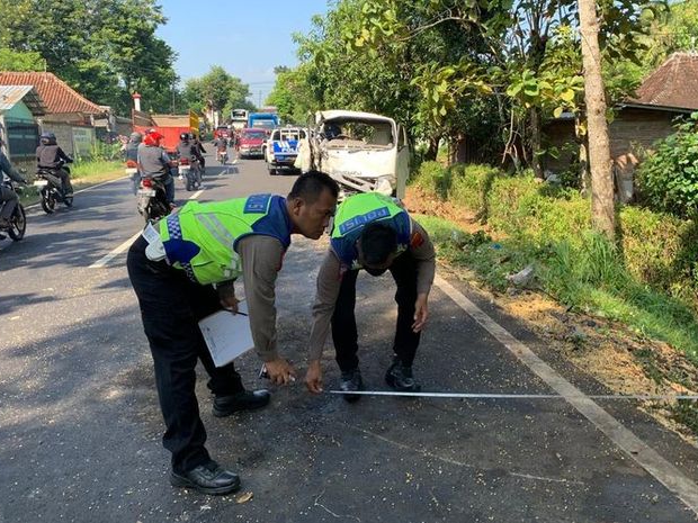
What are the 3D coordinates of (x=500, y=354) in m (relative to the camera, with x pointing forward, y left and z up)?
(4.32, -1.06, -0.66)

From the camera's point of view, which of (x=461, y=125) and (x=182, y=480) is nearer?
(x=182, y=480)

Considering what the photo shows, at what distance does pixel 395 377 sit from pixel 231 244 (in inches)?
62.9

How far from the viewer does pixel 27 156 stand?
730 inches

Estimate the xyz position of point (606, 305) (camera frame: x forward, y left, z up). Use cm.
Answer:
(547, -229, -39)

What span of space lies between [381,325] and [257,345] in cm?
250

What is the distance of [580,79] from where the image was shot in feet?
23.7

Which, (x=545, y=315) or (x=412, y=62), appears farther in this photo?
(x=412, y=62)

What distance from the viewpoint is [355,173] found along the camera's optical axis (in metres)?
12.9

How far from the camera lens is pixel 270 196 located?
265cm

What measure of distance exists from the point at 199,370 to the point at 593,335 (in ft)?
9.66

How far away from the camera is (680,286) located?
6.43m

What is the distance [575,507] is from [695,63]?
20.7 m

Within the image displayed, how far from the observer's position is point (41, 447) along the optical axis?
315cm

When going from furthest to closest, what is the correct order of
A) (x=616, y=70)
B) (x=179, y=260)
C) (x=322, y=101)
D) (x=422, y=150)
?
1. (x=322, y=101)
2. (x=422, y=150)
3. (x=616, y=70)
4. (x=179, y=260)

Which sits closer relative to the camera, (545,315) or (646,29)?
(545,315)

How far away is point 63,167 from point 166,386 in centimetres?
1112

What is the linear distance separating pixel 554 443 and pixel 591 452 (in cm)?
18

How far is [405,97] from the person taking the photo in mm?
16805

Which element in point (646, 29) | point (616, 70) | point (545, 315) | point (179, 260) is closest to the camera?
point (179, 260)

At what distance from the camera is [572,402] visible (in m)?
3.55

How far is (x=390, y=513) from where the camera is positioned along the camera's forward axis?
8.43ft

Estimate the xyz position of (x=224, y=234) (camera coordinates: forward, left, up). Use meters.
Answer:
(2.57, 0.52, 0.11)
